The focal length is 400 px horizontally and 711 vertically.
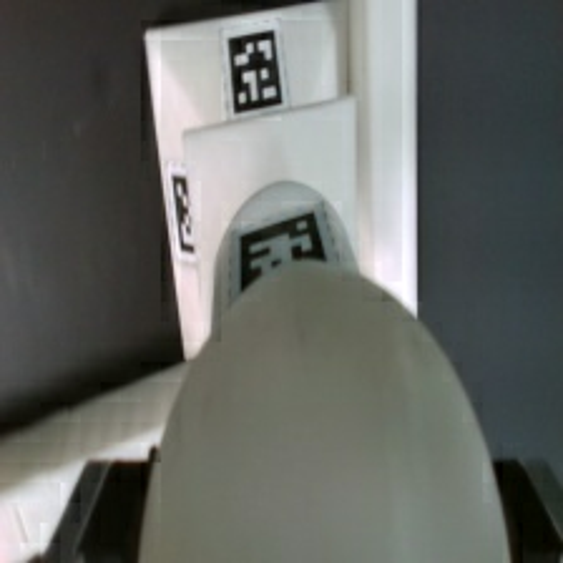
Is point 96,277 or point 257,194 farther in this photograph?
point 96,277

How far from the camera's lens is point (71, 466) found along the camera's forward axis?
0.17 metres

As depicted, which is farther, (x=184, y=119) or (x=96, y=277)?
(x=96, y=277)

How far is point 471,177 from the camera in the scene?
0.21m

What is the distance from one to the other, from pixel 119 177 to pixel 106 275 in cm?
2.8

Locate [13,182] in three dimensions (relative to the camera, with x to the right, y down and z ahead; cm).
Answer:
(-11.8, -2.3, 17.2)

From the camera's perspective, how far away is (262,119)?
0.12 meters

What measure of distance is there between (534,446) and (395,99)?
0.592 ft

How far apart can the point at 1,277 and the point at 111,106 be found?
6.7cm

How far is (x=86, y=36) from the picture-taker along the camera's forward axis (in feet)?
0.55

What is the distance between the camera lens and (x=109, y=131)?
17.5 cm

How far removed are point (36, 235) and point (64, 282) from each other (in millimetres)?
16

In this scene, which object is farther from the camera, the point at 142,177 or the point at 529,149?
the point at 529,149

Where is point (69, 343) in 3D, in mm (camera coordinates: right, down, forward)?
(-103, 18, 190)

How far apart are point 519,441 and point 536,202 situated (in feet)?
0.29

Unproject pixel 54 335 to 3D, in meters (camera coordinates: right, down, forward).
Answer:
(-0.109, 0.016, 0.188)

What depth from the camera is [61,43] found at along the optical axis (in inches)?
6.50

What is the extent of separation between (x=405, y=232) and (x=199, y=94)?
95 mm

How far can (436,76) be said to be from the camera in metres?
0.20

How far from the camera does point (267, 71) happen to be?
165mm

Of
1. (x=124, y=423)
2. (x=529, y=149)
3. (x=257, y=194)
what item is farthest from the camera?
(x=529, y=149)

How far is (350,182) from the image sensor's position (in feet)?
0.44

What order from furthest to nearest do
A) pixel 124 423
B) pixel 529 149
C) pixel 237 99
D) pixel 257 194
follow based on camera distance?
pixel 529 149
pixel 124 423
pixel 237 99
pixel 257 194
